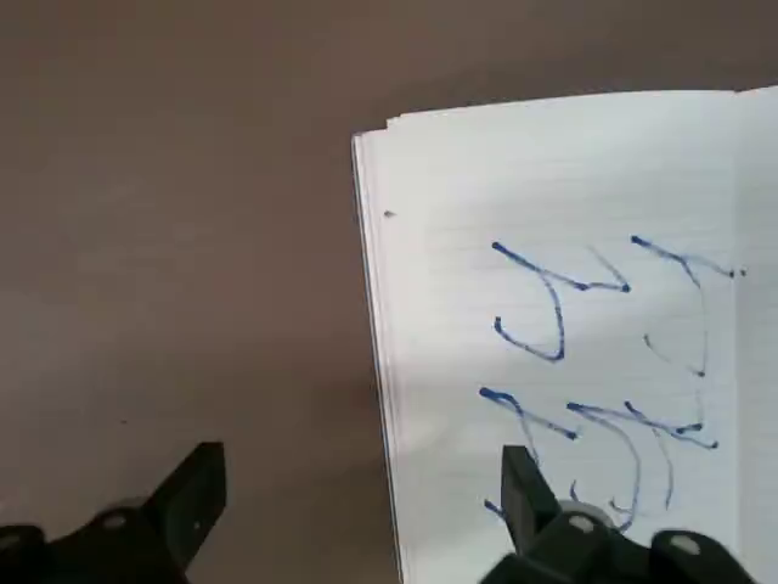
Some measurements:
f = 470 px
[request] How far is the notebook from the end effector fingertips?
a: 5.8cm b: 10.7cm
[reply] b
